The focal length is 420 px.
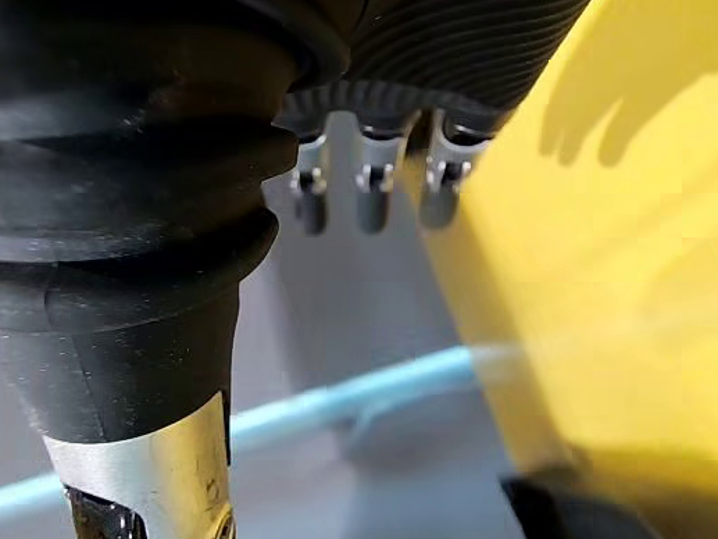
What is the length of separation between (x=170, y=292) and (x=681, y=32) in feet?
0.712

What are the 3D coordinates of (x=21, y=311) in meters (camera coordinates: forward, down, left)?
(0.054, 0.006, 0.047)

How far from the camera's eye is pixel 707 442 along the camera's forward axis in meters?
0.209

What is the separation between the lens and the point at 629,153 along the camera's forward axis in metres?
0.215

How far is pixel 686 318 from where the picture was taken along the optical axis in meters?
0.207

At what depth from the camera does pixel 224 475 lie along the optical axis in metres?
0.103

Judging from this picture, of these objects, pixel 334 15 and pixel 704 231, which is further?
pixel 704 231

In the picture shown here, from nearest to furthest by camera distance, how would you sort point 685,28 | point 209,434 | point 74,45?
point 74,45 → point 209,434 → point 685,28

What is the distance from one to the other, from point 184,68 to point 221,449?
86 mm

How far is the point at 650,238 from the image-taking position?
0.214m

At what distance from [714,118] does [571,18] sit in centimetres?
11.9

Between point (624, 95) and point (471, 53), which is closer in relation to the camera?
point (471, 53)

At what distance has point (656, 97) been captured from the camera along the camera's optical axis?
196 mm

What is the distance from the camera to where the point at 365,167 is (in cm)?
17.4

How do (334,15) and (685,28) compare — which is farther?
(685,28)

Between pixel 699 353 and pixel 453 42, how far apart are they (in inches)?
7.69

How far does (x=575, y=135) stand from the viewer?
0.241 meters

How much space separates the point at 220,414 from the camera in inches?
3.67

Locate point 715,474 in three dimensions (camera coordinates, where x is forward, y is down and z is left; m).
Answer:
(0.208, 0.095, -0.165)

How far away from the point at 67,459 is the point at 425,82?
11.2 cm

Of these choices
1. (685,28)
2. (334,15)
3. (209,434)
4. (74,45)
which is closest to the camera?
(74,45)

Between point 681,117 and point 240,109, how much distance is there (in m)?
0.199

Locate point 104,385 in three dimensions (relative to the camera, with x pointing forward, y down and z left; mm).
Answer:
(69, 20, 44)
